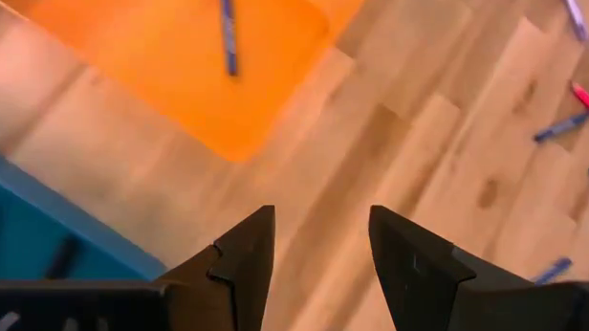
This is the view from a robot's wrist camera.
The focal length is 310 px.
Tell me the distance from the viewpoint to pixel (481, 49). 0.335 m.
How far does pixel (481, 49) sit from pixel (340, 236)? 0.257 m.
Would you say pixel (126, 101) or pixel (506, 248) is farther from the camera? Pixel (506, 248).
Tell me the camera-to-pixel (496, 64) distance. 0.337 m.
